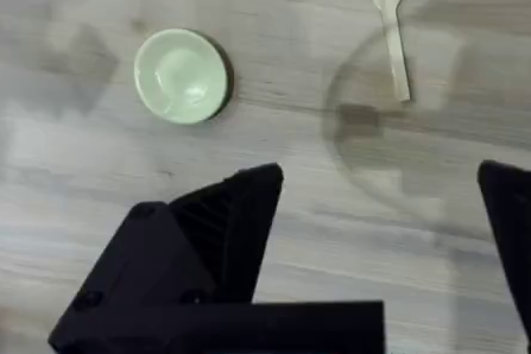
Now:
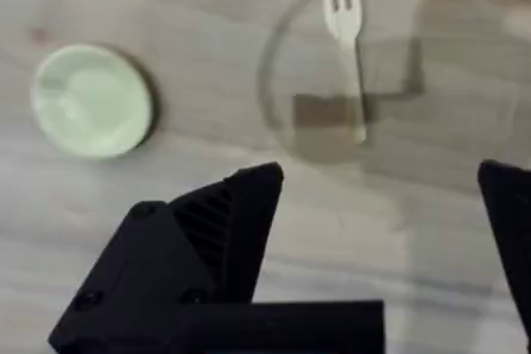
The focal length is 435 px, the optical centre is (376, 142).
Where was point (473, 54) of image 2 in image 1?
[501, 15]
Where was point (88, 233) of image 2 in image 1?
[174, 195]
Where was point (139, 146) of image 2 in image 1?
[217, 114]
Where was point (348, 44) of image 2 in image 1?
[390, 14]
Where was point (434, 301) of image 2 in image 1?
[480, 254]
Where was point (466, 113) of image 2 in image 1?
[499, 70]
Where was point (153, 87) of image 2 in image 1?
[228, 62]
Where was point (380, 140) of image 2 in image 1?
[423, 97]
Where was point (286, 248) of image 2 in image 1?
[341, 204]
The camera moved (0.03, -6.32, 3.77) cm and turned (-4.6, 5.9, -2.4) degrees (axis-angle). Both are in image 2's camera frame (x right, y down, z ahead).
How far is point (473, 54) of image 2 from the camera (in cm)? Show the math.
Same point in image 1: (501, 15)
Lens distortion: small
With the camera's turn undone = (501, 15) rotated by (4.6, -5.9, 2.4) degrees = (462, -16)
Shift in y = -16 - 54 = -70 px
Pixels from centre = -16 - 142 = -158 px
Depth = (focal length * move down - pixels from centre * move ahead) / shift = (435 * (-6.32) - (-158) * 3.77) / (-70) = (-2749.2 - (-595.66)) / (-70) = -2153.54 / (-70) = 30.8 cm
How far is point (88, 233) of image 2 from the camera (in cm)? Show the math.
Same point in image 1: (174, 195)
Lens distortion: small
With the camera's turn undone = (174, 195) rotated by (4.6, -5.9, 2.4) degrees = (117, 152)
Shift in y = 152 - 233 = -81 px
Pixels from centre = 152 - 142 = 10 px
Depth = (focal length * move down - pixels from centre * move ahead) / shift = (435 * (-6.32) - 10 * 3.77) / (-81) = (-2749.2 - 37.7) / (-81) = -2786.9 / (-81) = 34.4 cm
